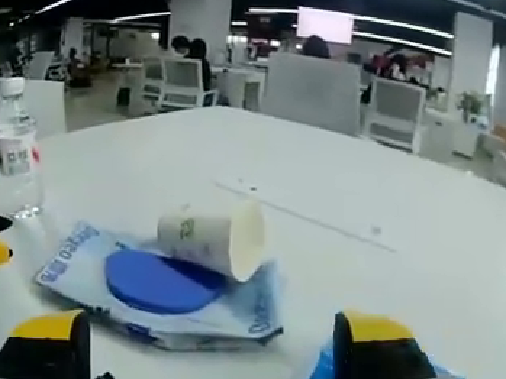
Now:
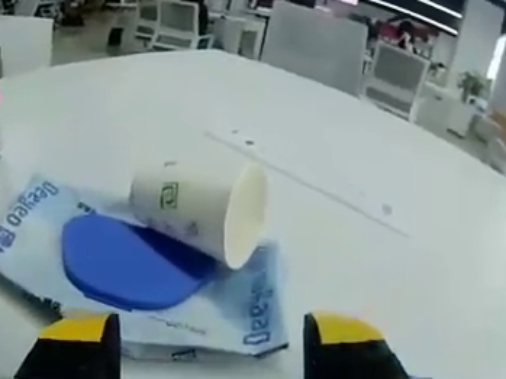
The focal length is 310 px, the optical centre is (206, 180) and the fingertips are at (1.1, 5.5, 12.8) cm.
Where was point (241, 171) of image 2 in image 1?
[239, 205]
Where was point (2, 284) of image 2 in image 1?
[60, 301]
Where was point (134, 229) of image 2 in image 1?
[163, 259]
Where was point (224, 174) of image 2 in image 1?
[225, 208]
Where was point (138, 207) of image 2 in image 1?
[164, 241]
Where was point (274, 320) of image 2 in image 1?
[272, 314]
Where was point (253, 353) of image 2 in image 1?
[256, 338]
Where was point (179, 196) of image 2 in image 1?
[194, 228]
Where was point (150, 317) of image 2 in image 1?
[178, 317]
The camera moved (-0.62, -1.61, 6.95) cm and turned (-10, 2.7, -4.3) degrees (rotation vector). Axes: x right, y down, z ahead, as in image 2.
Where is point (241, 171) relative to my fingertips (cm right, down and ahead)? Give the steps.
In image 1: (239, 205)
Lens distortion: small
Without the rotation = (239, 205) rotated by (10, -2.7, 4.3) degrees = (224, 153)
Disparity in y = 153 - 171 = -18 px
Pixels from centre = 153 - 180 = -27 px
Depth = (focal length · move down - pixels from centre · move ahead) / disparity = (310 · (-1.61) - (-27) · 6.95) / (-18) = (-499.1 - (-187.65)) / (-18) = -311.45 / (-18) = 17.3 cm
Right of the camera = (x - centre x) · depth / focal length = (241 - 206) · 17.3 / 310 = 2.0 cm
Down from the camera = (y - centre y) · depth / focal length = (171 - 180) · 17.3 / 310 = -0.5 cm
From the fingertips = (right, down, depth) - fingertips = (2.0, -0.5, 17.3) - (1.1, 5.5, 12.8) = (0.9, -6.0, 4.5) cm
Between the fingers? no
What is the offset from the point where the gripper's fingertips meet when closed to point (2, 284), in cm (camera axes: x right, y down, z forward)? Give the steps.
In image 1: (60, 301)
Lens distortion: large, but it mostly cancels out here
Without the rotation = (60, 301) rotated by (10, -2.7, 4.3) degrees = (43, 233)
Disparity in y = 233 - 284 = -51 px
Pixels from centre = 233 - 180 = 53 px
Depth = (focal length · move down - pixels from centre · move ahead) / disparity = (310 · (-1.61) - 53 · 6.95) / (-51) = (-499.1 - 368.35) / (-51) = -867.45 / (-51) = 17.0 cm
Right of the camera ≈ -14.1 cm
Down from the camera ≈ 7.1 cm
From the fingertips = (right, down, depth) - fingertips = (-14.1, 7.1, 17.0) - (1.1, 5.5, 12.8) = (-15.2, 1.6, 4.2) cm
Between the fingers? no
